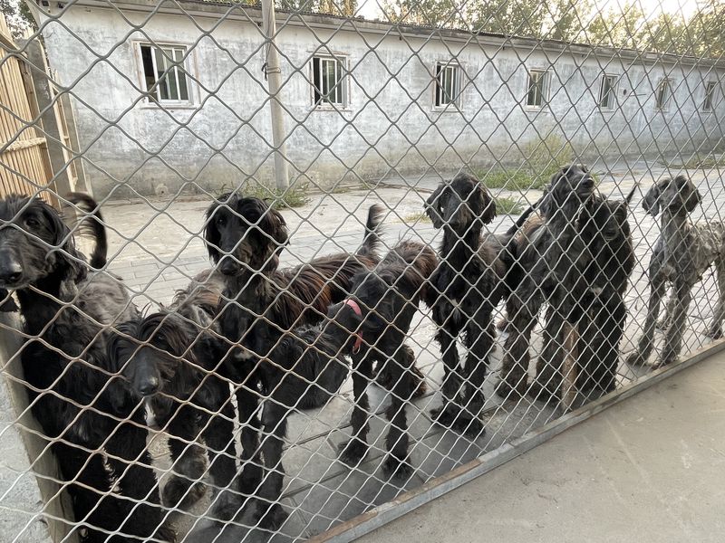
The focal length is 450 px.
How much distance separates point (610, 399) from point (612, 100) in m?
16.8

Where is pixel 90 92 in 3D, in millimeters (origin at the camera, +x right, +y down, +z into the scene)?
(-6562, -4313, 10930)

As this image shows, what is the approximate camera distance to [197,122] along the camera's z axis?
39.3 feet

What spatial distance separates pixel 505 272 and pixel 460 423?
1003 millimetres

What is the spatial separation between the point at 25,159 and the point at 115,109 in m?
7.83

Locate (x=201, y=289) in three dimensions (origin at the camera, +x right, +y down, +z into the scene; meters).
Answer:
(-0.88, 0.10, 2.48)

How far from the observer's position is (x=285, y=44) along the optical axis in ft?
38.9

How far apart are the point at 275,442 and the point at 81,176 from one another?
10251 mm

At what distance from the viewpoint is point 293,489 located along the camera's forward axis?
91.6 inches

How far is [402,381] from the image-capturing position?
2455 millimetres

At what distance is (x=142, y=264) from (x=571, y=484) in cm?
595

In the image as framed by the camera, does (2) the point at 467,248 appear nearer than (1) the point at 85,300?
No

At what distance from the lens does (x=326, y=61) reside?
41.4 feet

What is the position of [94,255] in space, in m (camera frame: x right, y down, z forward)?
(-1.49, -0.09, 2.53)

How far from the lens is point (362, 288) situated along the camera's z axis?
2.22 metres

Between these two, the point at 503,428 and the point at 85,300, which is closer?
the point at 85,300

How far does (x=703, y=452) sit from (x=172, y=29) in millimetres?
12940

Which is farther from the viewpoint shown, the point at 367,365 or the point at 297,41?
the point at 297,41

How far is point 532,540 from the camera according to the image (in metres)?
1.98

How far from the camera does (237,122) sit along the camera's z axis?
11930 millimetres

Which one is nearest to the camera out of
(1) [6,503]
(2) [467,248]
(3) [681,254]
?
(1) [6,503]

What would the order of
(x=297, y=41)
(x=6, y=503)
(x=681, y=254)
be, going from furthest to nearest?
1. (x=297, y=41)
2. (x=681, y=254)
3. (x=6, y=503)

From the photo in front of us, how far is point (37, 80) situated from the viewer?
21.5 ft
